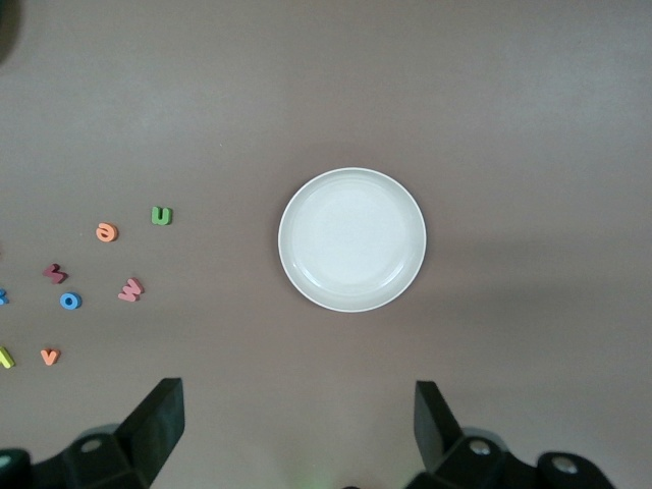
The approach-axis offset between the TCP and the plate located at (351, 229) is 38.7 cm.
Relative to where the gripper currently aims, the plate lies 4.7 cm to the right and 3.8 cm up.
